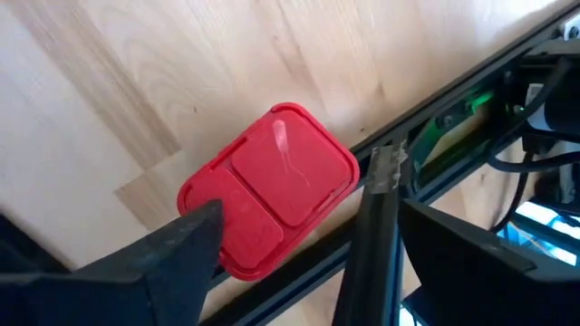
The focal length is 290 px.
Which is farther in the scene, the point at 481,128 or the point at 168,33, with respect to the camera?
the point at 481,128

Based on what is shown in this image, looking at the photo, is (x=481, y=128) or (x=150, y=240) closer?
(x=150, y=240)

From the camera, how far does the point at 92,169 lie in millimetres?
169

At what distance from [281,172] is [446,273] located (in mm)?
67

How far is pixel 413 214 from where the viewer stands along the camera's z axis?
0.105 meters

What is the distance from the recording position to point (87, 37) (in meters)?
0.148

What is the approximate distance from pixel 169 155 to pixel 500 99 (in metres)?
0.254

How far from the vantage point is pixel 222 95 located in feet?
0.588

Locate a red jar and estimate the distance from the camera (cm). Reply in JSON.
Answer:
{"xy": [270, 188], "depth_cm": 11.9}

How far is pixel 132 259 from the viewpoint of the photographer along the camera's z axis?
0.061 m

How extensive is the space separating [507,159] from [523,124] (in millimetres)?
57

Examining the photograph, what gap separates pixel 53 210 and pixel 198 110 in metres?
0.102

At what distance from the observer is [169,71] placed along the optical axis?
165 millimetres

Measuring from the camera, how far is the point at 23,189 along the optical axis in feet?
0.529

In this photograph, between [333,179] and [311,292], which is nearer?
[333,179]

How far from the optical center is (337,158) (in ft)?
0.398

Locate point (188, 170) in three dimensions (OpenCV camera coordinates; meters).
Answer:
(-0.065, 0.004, 0.188)

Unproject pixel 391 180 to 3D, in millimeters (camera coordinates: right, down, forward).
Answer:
(60, 9, 173)
